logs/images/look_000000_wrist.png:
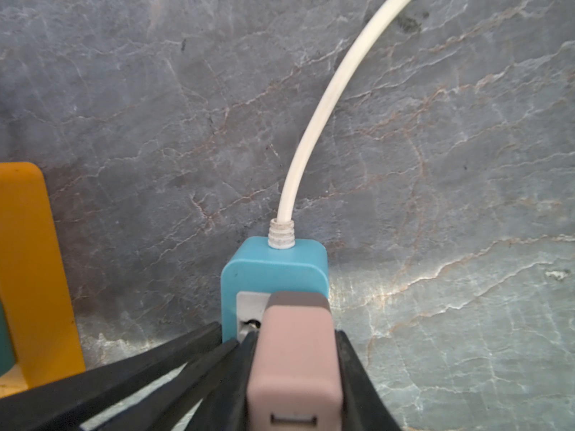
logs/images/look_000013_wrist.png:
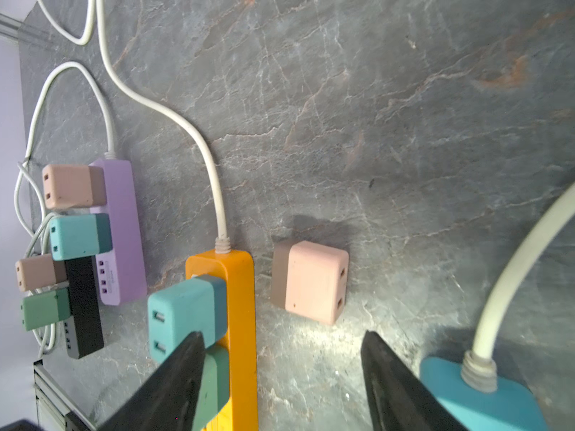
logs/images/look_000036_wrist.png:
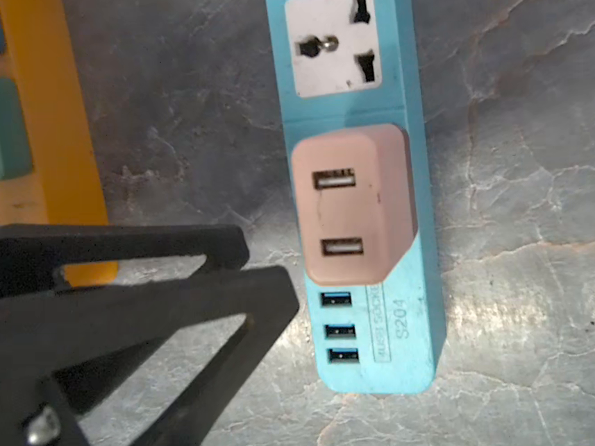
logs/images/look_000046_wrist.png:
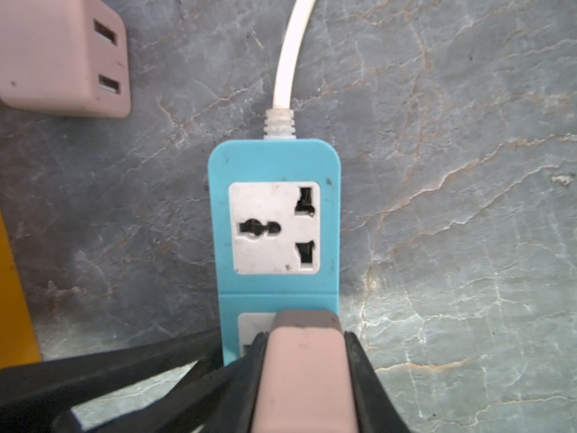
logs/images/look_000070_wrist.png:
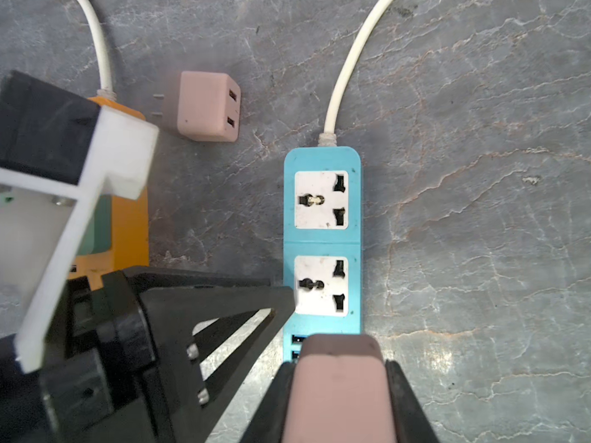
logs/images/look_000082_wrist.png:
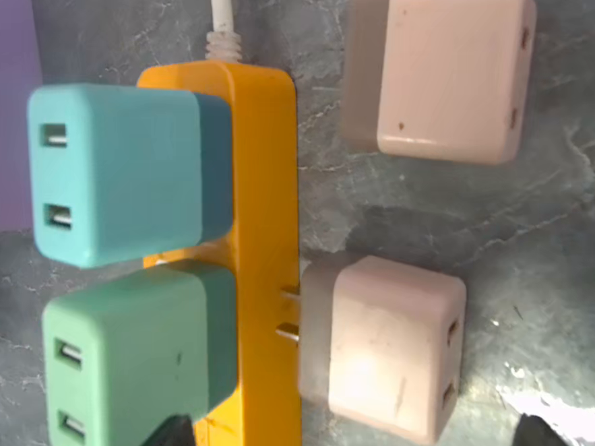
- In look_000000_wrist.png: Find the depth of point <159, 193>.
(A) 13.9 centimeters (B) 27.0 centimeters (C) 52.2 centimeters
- (A)
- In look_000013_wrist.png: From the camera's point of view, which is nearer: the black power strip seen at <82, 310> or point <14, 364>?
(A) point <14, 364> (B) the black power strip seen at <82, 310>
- (B)
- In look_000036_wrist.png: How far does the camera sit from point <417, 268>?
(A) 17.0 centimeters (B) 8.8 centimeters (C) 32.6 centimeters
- (A)
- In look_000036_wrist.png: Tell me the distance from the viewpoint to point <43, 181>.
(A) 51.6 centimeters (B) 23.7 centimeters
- (B)
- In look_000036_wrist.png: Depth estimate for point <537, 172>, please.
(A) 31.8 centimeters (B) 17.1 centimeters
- (B)
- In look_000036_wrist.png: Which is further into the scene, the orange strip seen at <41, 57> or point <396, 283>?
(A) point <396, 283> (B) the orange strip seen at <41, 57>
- (B)
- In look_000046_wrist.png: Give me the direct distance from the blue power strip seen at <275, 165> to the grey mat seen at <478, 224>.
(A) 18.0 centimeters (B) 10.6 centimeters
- (B)
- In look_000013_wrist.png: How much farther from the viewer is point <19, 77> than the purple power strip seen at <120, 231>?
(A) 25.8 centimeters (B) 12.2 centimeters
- (A)
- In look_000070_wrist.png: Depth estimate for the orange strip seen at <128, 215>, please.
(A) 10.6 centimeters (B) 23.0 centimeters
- (B)
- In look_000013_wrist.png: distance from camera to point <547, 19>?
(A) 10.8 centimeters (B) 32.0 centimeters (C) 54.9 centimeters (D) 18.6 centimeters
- (A)
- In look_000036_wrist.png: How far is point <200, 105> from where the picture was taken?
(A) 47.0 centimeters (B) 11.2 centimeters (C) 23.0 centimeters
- (C)
